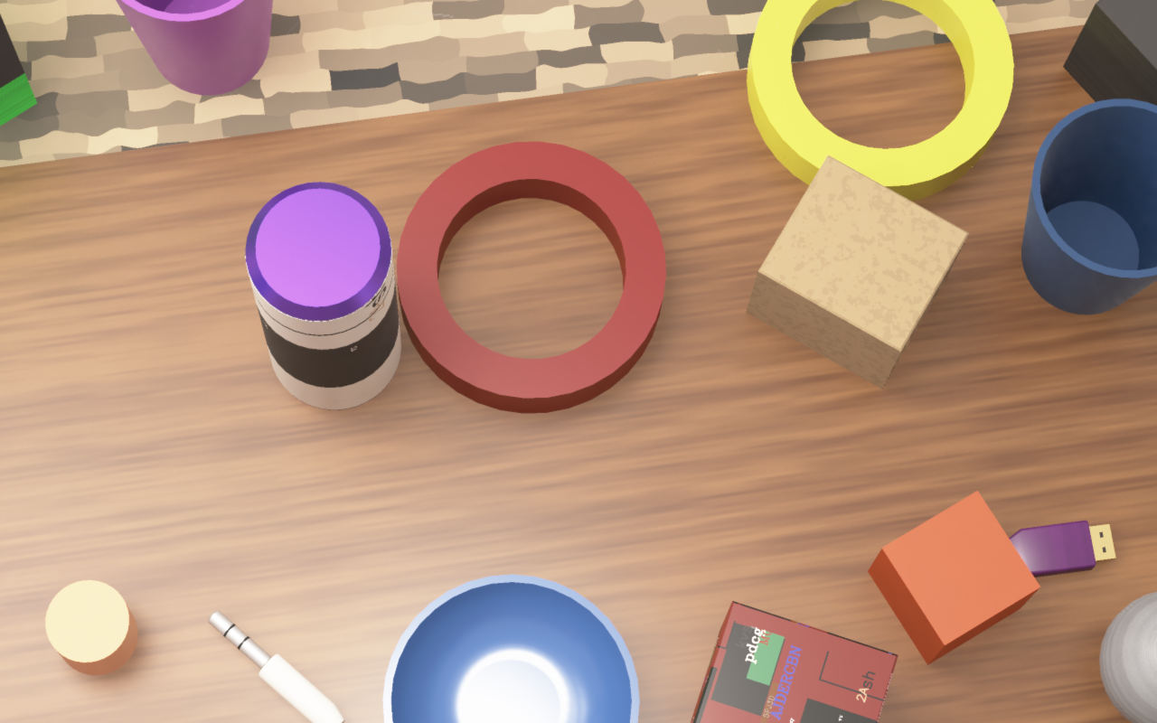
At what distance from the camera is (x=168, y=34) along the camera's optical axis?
112.6 centimetres

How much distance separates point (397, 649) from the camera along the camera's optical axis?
3.690 feet

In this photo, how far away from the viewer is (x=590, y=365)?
115.8 centimetres

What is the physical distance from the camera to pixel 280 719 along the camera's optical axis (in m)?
1.140

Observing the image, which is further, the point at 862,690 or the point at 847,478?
the point at 847,478

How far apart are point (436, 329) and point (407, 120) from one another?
0.332ft

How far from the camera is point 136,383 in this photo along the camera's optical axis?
1175 mm

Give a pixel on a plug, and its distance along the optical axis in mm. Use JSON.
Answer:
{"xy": [1064, 547], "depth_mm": 1159}

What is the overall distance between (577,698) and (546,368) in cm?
13.1

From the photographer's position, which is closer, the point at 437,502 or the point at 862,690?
the point at 862,690

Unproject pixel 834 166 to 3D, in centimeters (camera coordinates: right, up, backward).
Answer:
(10.1, 7.7, -114.9)

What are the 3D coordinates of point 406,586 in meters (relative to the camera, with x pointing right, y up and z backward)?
(-0.068, -0.089, -1.156)

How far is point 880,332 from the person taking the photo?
1131mm

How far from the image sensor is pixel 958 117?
1.192 metres

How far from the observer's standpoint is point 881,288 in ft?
3.727

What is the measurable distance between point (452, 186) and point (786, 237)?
13.9 cm

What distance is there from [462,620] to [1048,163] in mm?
292

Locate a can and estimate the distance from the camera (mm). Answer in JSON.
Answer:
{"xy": [325, 294], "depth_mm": 1048}
